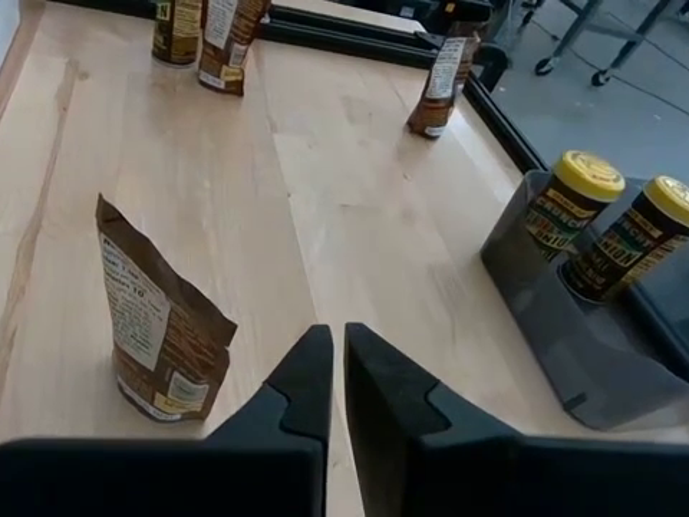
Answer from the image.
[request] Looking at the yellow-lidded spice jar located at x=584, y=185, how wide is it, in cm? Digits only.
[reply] 4.5
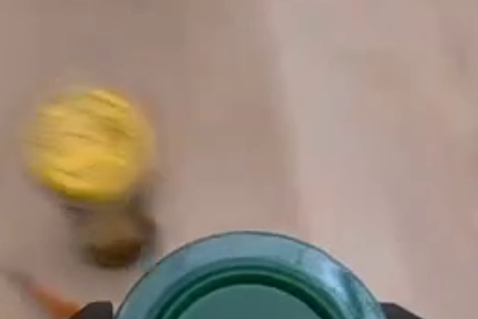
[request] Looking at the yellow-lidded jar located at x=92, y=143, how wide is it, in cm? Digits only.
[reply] 4.4
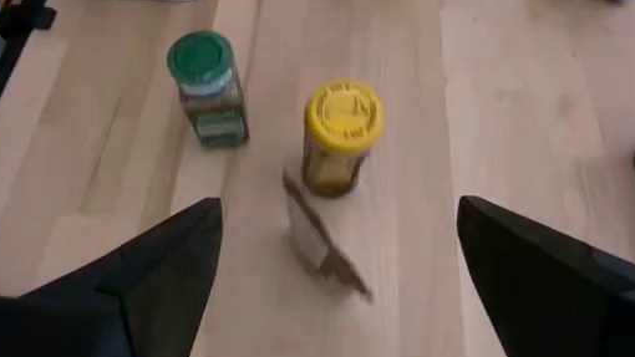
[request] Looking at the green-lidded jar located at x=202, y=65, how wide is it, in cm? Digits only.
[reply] 4.1
